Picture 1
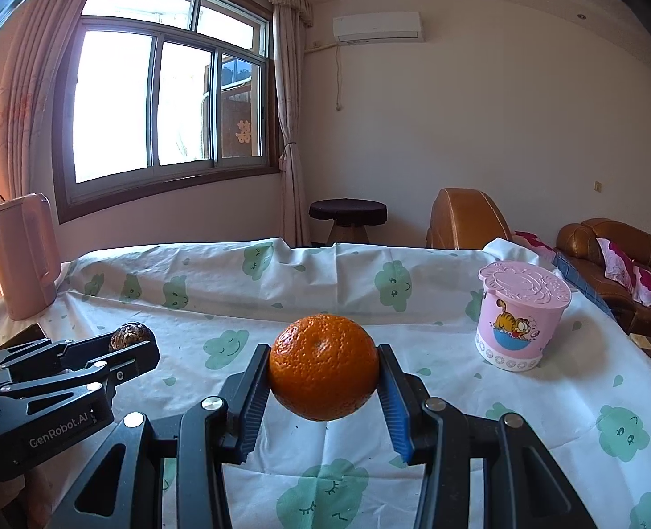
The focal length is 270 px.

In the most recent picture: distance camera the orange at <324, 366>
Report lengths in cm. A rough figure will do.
9 cm
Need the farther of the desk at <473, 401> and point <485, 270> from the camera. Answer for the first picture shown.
point <485, 270>
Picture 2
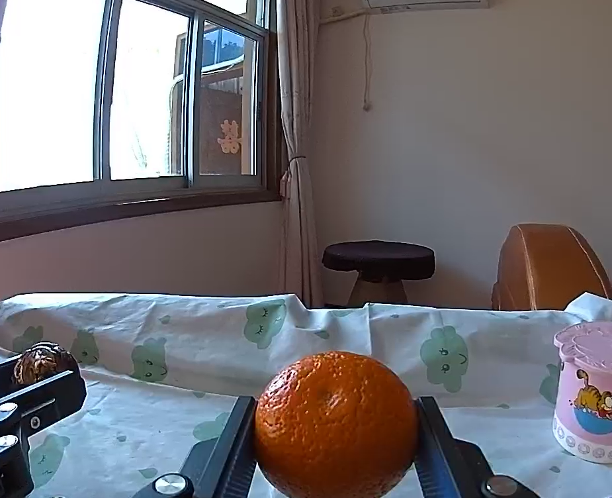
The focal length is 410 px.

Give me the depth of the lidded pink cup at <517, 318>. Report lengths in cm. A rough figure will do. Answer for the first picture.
19 cm
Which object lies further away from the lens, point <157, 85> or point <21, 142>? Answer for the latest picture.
point <157, 85>
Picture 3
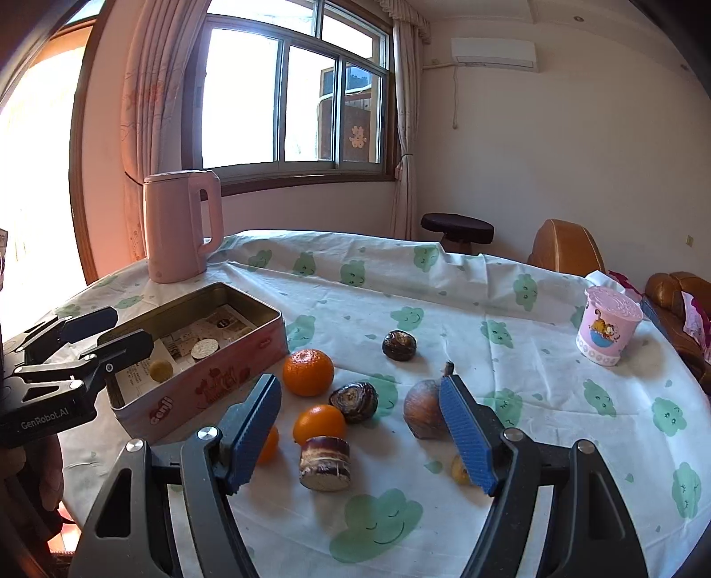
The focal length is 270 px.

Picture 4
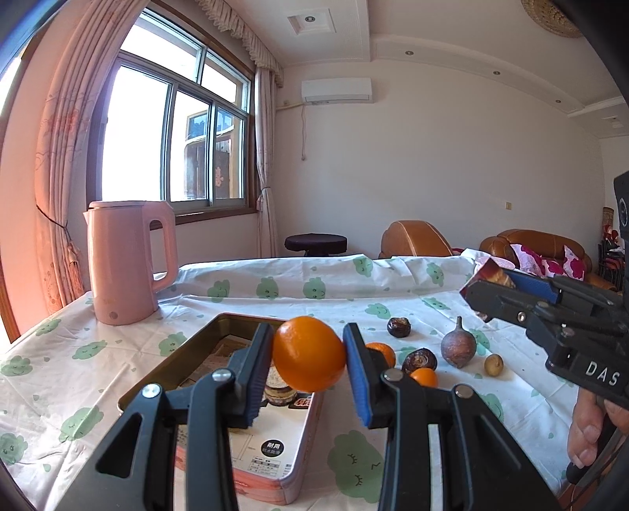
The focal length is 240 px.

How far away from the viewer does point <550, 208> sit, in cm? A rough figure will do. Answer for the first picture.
173 cm
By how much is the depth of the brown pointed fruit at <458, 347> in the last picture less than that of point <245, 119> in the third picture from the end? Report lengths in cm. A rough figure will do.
209 cm
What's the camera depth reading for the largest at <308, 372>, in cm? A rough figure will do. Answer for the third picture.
22 cm
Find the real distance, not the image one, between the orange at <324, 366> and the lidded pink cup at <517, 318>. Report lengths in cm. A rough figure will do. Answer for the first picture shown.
20 cm
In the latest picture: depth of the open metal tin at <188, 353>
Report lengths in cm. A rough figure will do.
23 cm
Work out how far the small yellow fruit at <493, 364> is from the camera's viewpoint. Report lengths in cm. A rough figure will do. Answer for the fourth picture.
21 cm
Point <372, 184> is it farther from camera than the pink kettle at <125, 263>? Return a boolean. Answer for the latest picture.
true
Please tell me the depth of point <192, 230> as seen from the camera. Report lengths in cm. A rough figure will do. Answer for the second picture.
183 cm
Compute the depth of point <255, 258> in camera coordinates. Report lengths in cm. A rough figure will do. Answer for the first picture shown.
35 cm
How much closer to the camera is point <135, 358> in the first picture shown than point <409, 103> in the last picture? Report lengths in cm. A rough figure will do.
192 cm
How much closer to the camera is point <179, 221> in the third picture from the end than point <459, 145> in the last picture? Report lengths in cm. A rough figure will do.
28 cm
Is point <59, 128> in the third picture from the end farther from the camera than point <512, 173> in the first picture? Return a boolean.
false
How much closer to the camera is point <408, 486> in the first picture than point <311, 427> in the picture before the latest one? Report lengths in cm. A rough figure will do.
6 cm
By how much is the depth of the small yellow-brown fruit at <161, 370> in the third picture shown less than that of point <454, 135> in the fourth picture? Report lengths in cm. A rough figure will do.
179 cm
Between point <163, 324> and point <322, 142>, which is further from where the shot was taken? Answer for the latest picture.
point <322, 142>
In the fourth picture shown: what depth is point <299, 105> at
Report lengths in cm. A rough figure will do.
232 cm
